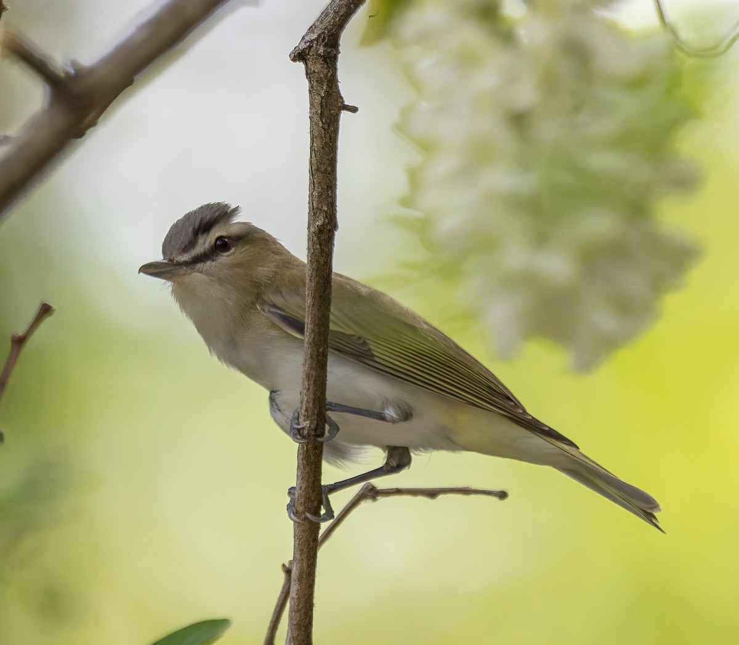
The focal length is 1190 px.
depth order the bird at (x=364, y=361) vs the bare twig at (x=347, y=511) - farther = the bird
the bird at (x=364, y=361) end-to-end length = 137mm
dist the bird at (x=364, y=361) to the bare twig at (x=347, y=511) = 56mm
